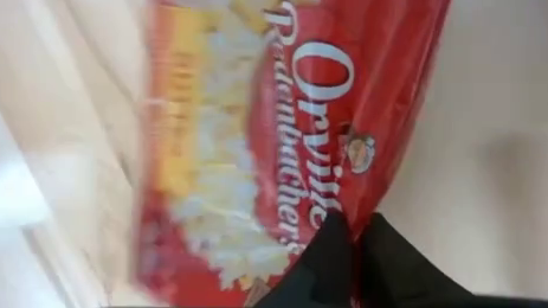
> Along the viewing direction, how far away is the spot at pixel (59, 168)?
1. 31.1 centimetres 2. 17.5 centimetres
2
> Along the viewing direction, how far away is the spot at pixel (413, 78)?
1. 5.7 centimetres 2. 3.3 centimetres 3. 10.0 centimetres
3
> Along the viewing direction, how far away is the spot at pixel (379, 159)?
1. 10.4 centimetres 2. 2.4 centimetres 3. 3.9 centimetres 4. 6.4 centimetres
1
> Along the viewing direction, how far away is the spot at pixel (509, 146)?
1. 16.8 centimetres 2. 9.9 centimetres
2
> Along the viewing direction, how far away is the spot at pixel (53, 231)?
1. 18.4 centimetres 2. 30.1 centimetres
1
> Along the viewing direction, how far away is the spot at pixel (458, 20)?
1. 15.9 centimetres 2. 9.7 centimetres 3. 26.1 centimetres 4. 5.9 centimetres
2
